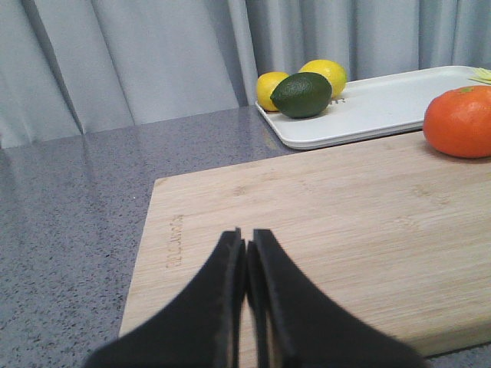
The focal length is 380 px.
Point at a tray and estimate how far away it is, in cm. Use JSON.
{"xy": [386, 105], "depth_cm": 54.9}
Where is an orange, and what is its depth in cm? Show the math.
Pixel: (457, 116)
Edge pixels: (456, 89), (456, 156)
Size in pixels = 156 - 89 = 67 px
Actual size ≈ 5.8 cm
Distance from the camera = focal length · actual size / size in pixels = 380 · 5.8 / 67 = 32.9 cm
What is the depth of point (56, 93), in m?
0.62
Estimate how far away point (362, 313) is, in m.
0.18
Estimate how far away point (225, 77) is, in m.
0.67
